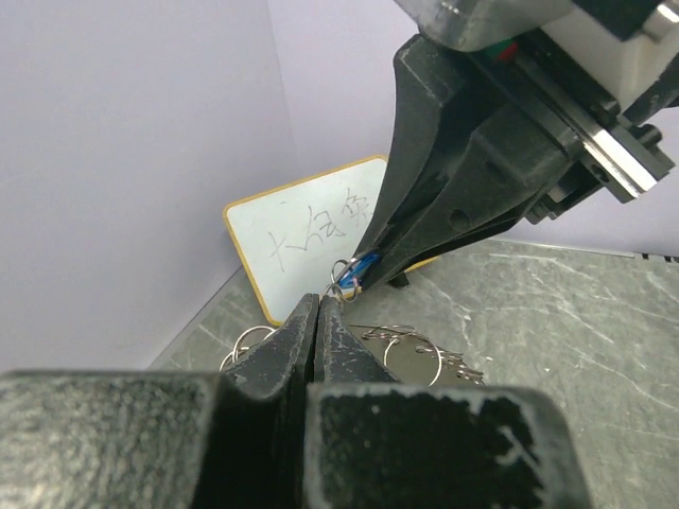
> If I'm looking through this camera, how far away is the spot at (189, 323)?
65.8 cm.
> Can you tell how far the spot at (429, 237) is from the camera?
Around 15.6 cm.
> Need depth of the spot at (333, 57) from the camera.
The camera is 71.0 cm from the spot at (333, 57).
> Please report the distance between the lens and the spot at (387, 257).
Around 17.8 cm.
